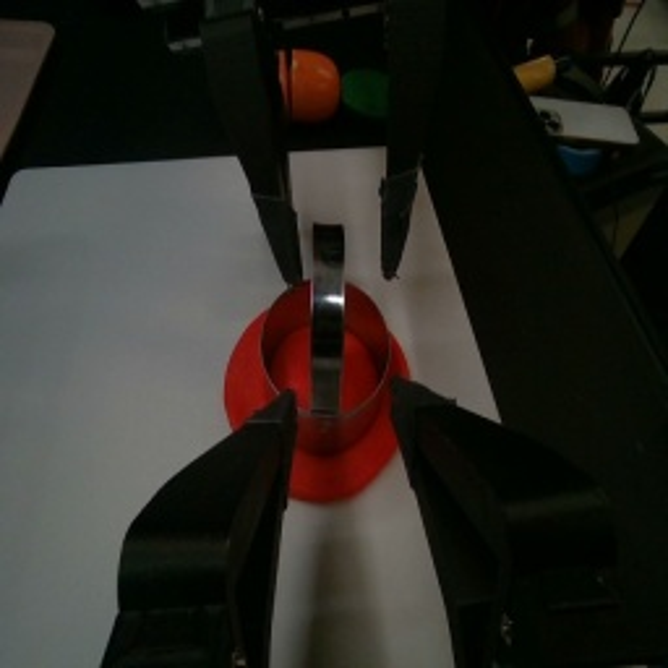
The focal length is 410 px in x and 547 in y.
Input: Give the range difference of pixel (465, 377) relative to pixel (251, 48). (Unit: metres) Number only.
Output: 0.076
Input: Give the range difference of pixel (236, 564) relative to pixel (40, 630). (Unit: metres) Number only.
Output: -0.090
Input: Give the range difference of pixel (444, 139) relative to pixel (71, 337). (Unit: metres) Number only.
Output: 0.096
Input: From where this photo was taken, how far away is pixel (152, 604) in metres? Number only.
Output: 0.069
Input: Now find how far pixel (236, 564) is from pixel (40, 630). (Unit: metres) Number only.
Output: 0.148
